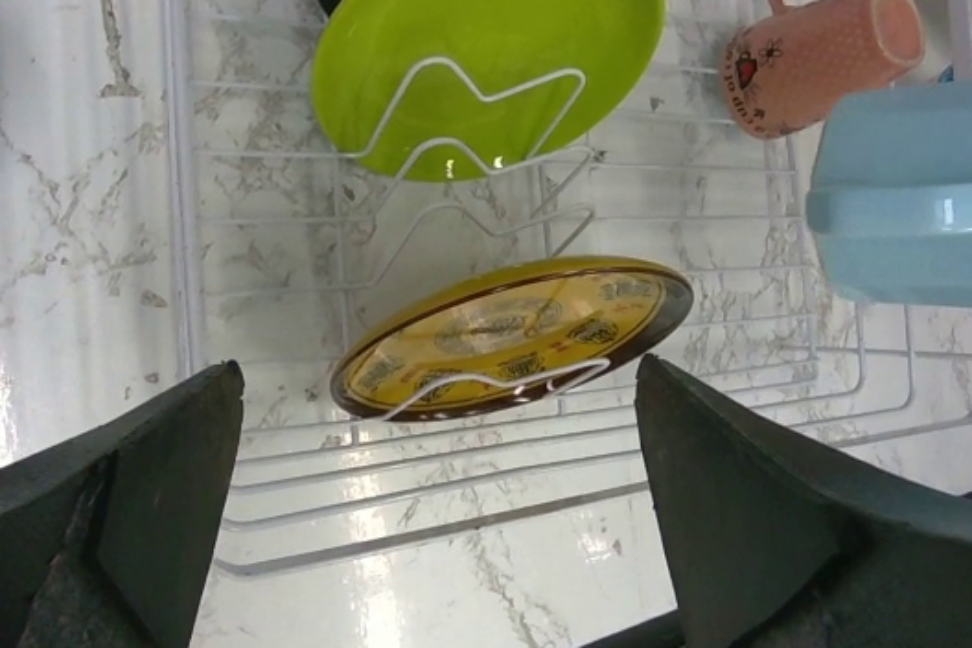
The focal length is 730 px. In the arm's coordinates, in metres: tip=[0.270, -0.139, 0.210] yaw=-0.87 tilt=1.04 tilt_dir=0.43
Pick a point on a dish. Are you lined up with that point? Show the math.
Dish: pixel (510, 324)
Where the gripper would land if lowered vertically: (262, 367)
Offset right in the image ≈ 0.090 m
Offset up in the image ≈ 0.018 m
Image right, in the arm's axes = (cos(yaw), sin(yaw)) = (cos(-0.87), sin(-0.87)) = (0.645, -0.764)
Image up, in the arm's axes = (-sin(yaw), cos(yaw)) = (0.764, 0.645)
Move = offset right · image right + offset up · image up = 0.090 · (0.645, -0.764) + 0.018 · (0.764, 0.645) = (0.072, -0.057) m
Target = tip + move = (0.270, -0.139) + (0.072, -0.057) = (0.342, -0.196) m
Length of the move = √(0.072² + (-0.057)²) = 0.092 m
Lined up (within 0.02 m)? 0.092 ≥ 0.02, so no
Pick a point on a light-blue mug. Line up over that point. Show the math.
Light-blue mug: pixel (915, 201)
Where the gripper would land if lowered vertically: (262, 367)
Offset right in the image ≈ 0.153 m
Offset up in the image ≈ 0.049 m
Image right, in the arm's axes = (cos(yaw), sin(yaw)) = (cos(-0.87), sin(-0.87)) = (0.645, -0.764)
Image up, in the arm's axes = (-sin(yaw), cos(yaw)) = (0.764, 0.645)
Move = offset right · image right + offset up · image up = 0.153 · (0.645, -0.764) + 0.049 · (0.764, 0.645) = (0.136, -0.085) m
Target = tip + move = (0.270, -0.139) + (0.136, -0.085) = (0.406, -0.224) m
Length of the move = √(0.136² + (-0.085)²) = 0.160 m
Lined up before the move (within 0.02 m)? 0.160 ≥ 0.02, so no
